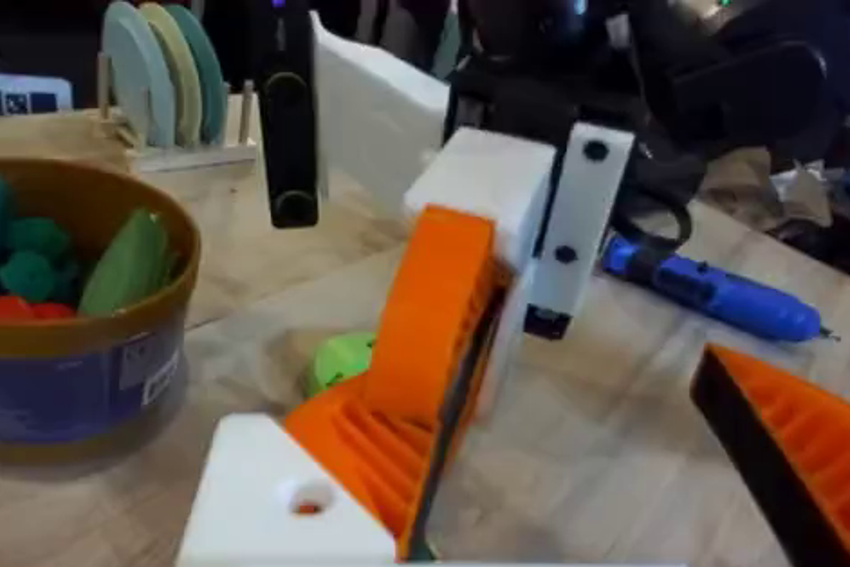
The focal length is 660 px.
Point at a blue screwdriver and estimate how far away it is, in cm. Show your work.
Position in the image: (715, 291)
Edges: (711, 315), (727, 273)
Span in the image = √((727 − 711)² + (315 − 273)²) = 45 px
Actual span ≈ 4.2 cm
Depth = focal length × actual span ÷ span in the image = 660 × 4.2 ÷ 45 = 61.6 cm
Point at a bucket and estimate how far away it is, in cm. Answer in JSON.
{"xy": [42, 381], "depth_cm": 27.1}
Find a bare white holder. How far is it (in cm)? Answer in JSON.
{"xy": [150, 159], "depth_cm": 57.2}
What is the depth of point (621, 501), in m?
0.405
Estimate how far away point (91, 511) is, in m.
0.306
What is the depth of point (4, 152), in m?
0.539
